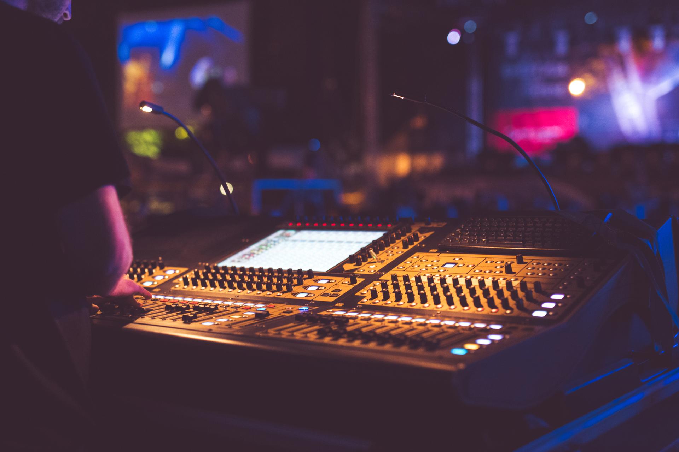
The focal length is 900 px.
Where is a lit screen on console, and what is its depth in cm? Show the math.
Pixel: (303, 249)
Edges: (218, 264), (381, 236)
Apparent span = sqrt((381 - 218)**2 + (264 - 236)**2) = 165 px
Real span ~ 35.0 cm
Distance from the camera = focal length * real span / apparent span = 900 * 35.0 / 165 = 190.9 cm
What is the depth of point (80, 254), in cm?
138.1
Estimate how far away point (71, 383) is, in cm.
137.1
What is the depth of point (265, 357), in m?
1.40
